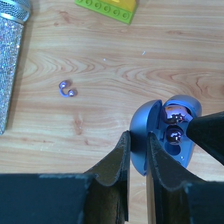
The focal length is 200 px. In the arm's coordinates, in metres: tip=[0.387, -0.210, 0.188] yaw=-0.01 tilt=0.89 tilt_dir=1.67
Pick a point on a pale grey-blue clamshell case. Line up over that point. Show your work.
Pale grey-blue clamshell case: at (145, 135)
Where the gripper would land: (153, 124)
Gap right in the image ≈ 0.006 m (measured in the arm's xy plane; from this camera angle, the point appears left of the landing spot)
Gap up in the image ≈ 0.003 m
Image right, in the arm's axes = (cos(yaw), sin(yaw)) = (cos(-0.01), sin(-0.01)) = (1.000, -0.010)
Image up, in the arm's axes = (-sin(yaw), cos(yaw)) = (0.010, 1.000)
Move = gap right * image right + gap up * image up = 0.006 * (1.000, -0.010) + 0.003 * (0.010, 1.000) = (0.006, 0.003) m
Goal = tip + move = (0.387, -0.210) + (0.006, 0.003) = (0.393, -0.207) m
Length of the move = sqrt(0.006^2 + 0.003^2) = 0.007 m
Lined up already (within 0.02 m)? 0.007 < 0.02, so yes
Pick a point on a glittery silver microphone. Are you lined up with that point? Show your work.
Glittery silver microphone: at (3, 70)
Where the gripper would land: (153, 124)
Gap right in the image ≈ -0.234 m
Gap up in the image ≈ 0.081 m
Image right, in the arm's axes = (cos(yaw), sin(yaw)) = (cos(-0.01), sin(-0.01)) = (1.000, -0.010)
Image up, in the arm's axes = (-sin(yaw), cos(yaw)) = (0.010, 1.000)
Move = gap right * image right + gap up * image up = -0.234 * (1.000, -0.010) + 0.081 * (0.010, 1.000) = (-0.233, 0.083) m
Goal = tip + move = (0.387, -0.210) + (-0.233, 0.083) = (0.154, -0.127) m
Length of the move = sqrt((-0.233)^2 + 0.083^2) = 0.247 m
Lined up (within 0.02 m)? 0.247 >= 0.02, so no
